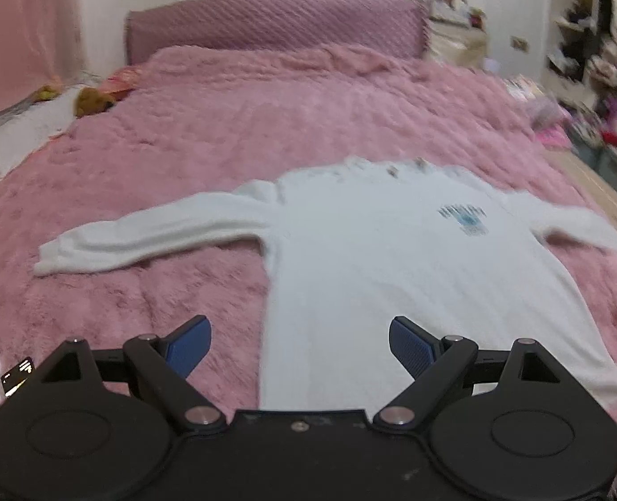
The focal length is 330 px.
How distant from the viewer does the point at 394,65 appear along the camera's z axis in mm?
1329

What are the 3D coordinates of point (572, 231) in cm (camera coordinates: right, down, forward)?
(44.5, -2.6, 42.7)

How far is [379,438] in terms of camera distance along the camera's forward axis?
5.5 centimetres

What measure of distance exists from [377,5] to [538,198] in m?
1.672

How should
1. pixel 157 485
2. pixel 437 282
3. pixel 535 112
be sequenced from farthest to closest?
pixel 535 112 > pixel 437 282 > pixel 157 485

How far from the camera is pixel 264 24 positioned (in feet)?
5.202

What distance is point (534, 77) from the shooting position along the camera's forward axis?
6.723ft

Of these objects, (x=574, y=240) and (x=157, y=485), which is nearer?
(x=157, y=485)

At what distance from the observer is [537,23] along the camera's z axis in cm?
175.3

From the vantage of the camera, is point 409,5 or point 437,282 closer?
point 437,282

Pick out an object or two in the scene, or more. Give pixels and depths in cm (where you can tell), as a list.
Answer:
- white long-sleeved sweatshirt (405, 279): 38.5 cm
- purple headboard (276, 22): 157.9 cm
- pink fluffy bedspread (214, 137)

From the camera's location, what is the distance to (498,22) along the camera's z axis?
5.936ft

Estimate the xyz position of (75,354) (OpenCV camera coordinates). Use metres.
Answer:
(-0.068, 0.031, 0.076)

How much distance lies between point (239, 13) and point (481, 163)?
169.1 cm

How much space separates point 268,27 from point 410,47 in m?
0.876

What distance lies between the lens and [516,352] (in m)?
0.080

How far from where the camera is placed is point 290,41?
1646 millimetres

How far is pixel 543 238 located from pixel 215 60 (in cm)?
161.8
